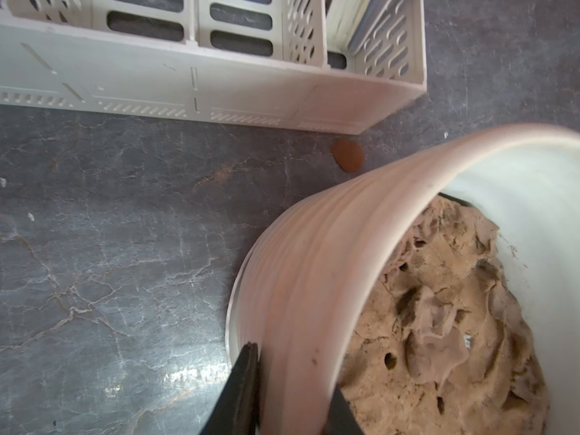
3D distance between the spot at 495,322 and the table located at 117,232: 27.6 cm
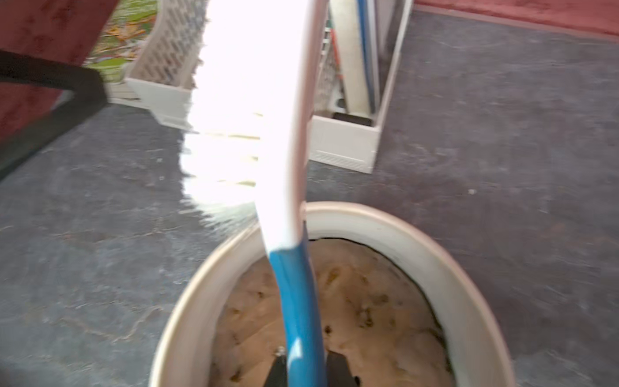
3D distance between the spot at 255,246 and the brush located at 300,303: 15.3 cm
